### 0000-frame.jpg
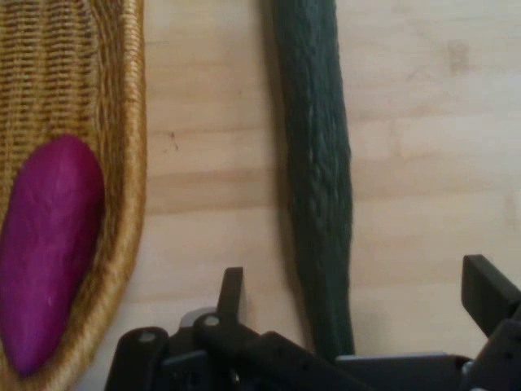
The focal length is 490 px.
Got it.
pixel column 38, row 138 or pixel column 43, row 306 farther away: pixel column 38, row 138
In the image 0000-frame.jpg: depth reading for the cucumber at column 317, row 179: 24.8 cm
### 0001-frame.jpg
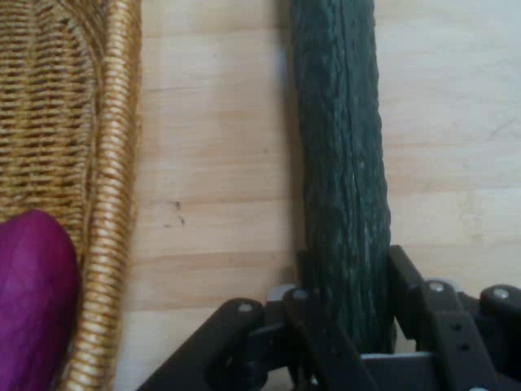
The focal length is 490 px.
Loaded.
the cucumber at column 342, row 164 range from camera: 16.9 cm
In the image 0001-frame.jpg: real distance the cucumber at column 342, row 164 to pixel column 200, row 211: 6.6 cm
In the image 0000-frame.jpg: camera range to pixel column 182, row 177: 27.4 cm
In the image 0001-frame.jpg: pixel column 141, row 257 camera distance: 20.1 cm
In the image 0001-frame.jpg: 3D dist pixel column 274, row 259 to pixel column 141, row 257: 5.4 cm
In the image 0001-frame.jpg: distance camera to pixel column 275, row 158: 20.8 cm
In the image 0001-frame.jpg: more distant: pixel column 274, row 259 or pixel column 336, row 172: pixel column 274, row 259
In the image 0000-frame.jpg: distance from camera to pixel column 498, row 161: 26.7 cm
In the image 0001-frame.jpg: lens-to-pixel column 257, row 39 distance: 22.4 cm
